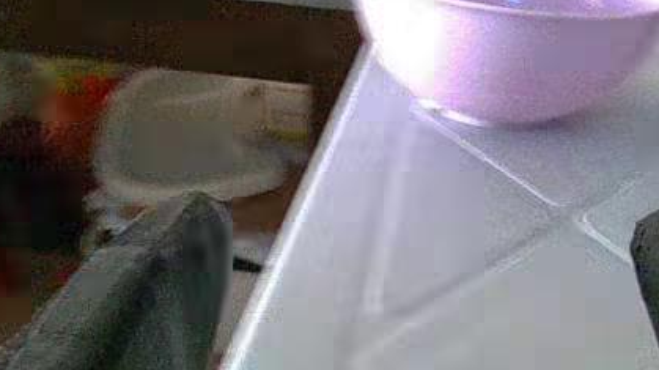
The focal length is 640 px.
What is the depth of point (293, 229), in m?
0.208
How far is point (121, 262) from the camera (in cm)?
7.3
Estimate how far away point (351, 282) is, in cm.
18.8
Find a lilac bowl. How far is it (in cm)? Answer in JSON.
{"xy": [500, 32], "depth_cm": 22.5}
